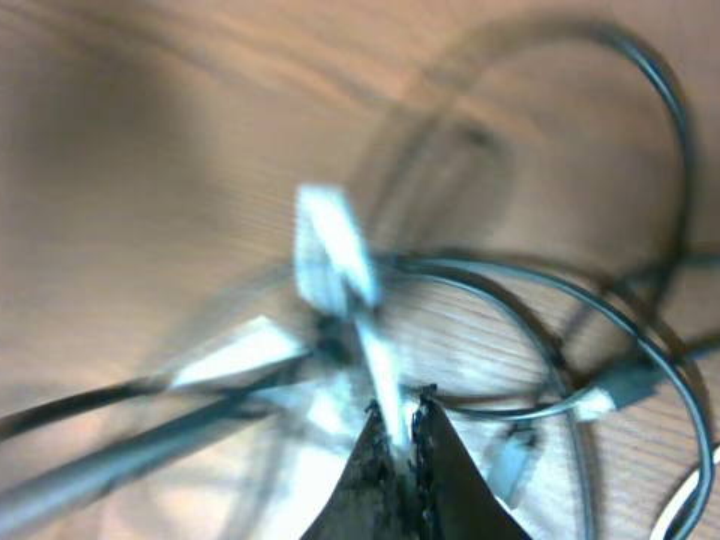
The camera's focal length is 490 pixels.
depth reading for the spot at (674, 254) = 19 cm
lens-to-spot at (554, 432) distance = 20 cm
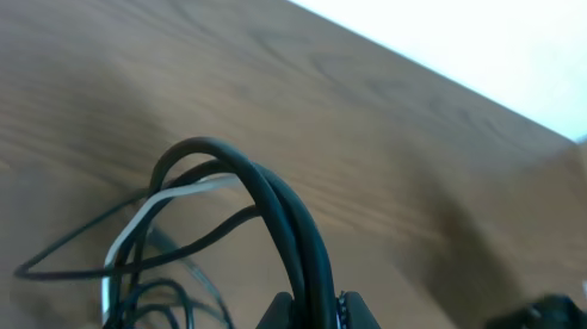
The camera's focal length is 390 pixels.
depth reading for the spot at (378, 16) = 61 cm
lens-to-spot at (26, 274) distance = 29 cm
